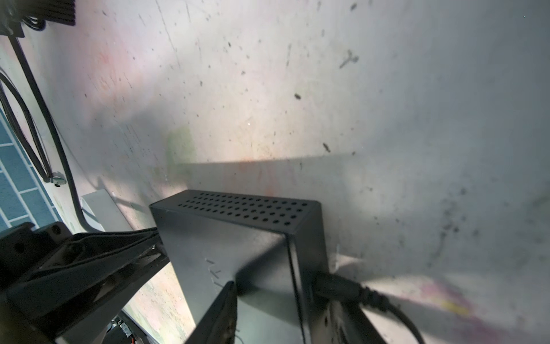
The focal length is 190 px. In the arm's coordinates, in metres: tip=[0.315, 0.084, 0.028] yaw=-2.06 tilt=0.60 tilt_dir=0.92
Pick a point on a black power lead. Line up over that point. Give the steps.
Black power lead: at (342, 289)
Going straight down, the gripper lands at: (277, 290)
Offset right in the picture ≈ 0.028 m
Offset up in the picture ≈ 0.015 m
Picture right, in the arm's axes = (cos(yaw), sin(yaw)) = (cos(-2.06), sin(-2.06)) = (-0.470, -0.883)
Picture up, in the arm's axes = (-sin(yaw), cos(yaw)) = (0.883, -0.470)
Move = offset right × picture right + offset up × picture up = 0.028 × (-0.470, -0.883) + 0.015 × (0.883, -0.470) = (0.000, -0.032) m
Target = tip + move = (0.315, 0.084) + (0.000, -0.032) = (0.315, 0.052) m
Length of the move = √(0.000² + (-0.032)²) = 0.032 m
Already lined up (within 0.02 m)? 0.032 ≥ 0.02, so no
